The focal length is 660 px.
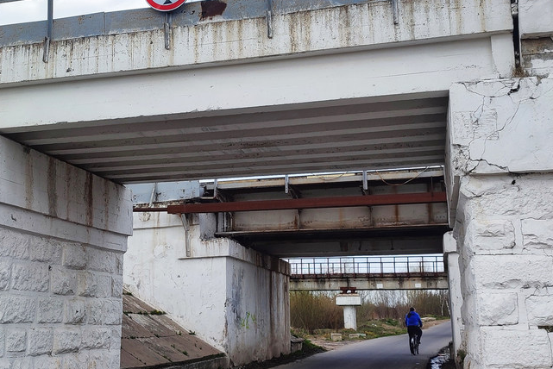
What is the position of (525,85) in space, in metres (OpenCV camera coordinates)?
(2.37, -0.95, 6.60)

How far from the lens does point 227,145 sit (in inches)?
356

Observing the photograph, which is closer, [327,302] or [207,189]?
[207,189]

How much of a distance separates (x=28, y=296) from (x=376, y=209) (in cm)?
1172

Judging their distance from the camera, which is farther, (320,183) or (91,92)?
(320,183)

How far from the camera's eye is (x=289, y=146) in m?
9.16

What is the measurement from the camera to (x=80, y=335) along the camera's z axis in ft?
30.7

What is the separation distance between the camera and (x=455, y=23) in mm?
6909

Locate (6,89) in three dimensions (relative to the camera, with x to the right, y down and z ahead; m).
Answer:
(-3.36, -1.19, 7.97)

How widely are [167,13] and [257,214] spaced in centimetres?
1107

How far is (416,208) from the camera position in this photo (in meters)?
18.3

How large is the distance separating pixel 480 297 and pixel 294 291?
133 feet

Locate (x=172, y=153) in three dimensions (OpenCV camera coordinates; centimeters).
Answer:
(-149, -45, 938)

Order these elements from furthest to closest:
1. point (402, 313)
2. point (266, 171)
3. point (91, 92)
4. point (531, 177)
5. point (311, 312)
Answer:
point (402, 313), point (311, 312), point (266, 171), point (91, 92), point (531, 177)

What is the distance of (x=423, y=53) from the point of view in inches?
280

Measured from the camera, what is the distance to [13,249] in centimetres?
804

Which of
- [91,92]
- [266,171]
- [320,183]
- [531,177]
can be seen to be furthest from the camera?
[320,183]

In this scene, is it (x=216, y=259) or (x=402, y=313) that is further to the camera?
(x=402, y=313)

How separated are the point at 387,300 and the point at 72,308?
68261 millimetres

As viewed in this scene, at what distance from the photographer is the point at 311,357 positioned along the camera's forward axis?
24555 mm

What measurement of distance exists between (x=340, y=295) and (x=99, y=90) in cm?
3942

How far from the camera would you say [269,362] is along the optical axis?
70.0 ft

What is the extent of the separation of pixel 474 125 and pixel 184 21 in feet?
11.3
